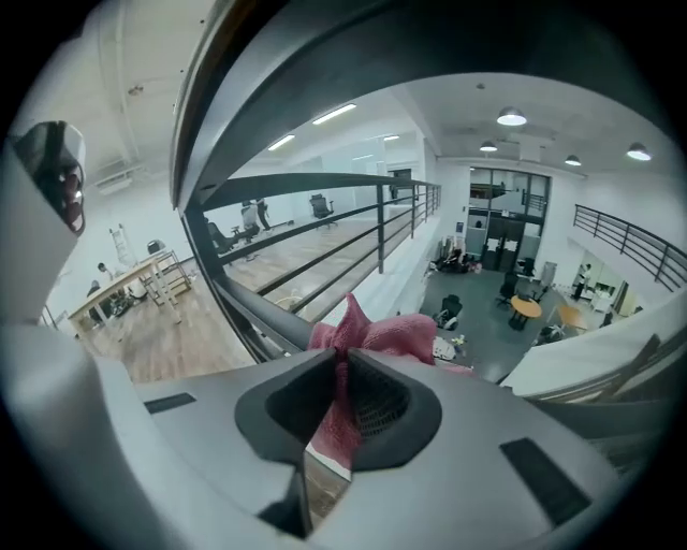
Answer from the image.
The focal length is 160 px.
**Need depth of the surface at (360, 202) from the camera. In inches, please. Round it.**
It's 199 in away.

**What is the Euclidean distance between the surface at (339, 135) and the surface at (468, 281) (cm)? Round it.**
About 744 cm.

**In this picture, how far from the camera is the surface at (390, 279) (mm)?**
1549 mm, roughly.

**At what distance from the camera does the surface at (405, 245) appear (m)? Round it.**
I'd estimate 2.34 m.

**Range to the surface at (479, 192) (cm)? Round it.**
Somewhere near 543 cm.

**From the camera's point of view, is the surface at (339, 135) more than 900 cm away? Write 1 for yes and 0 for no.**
0

